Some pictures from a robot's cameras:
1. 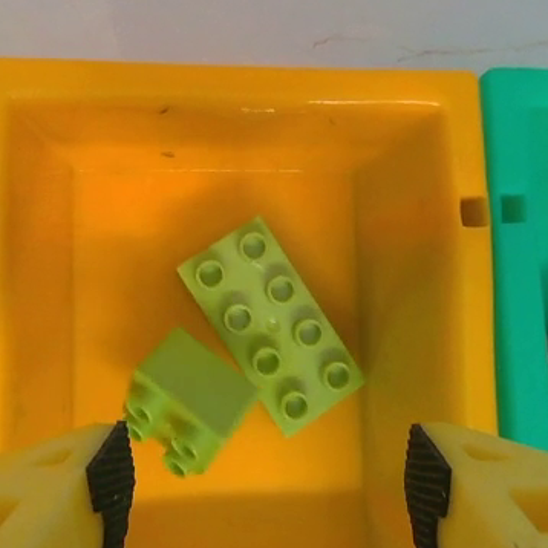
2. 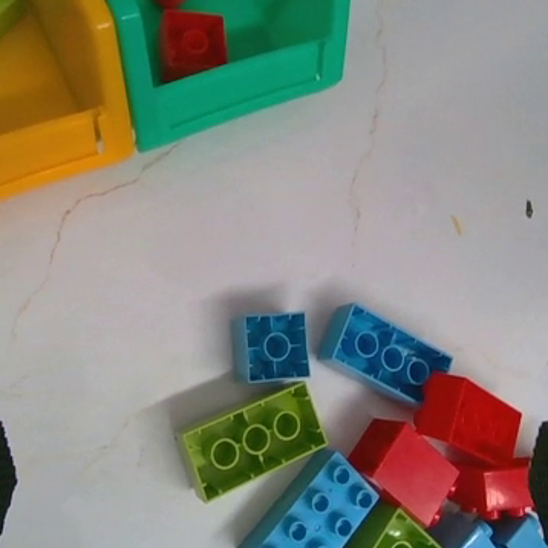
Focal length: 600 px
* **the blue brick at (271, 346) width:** 3.6 cm.
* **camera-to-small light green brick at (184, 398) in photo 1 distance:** 16.9 cm.
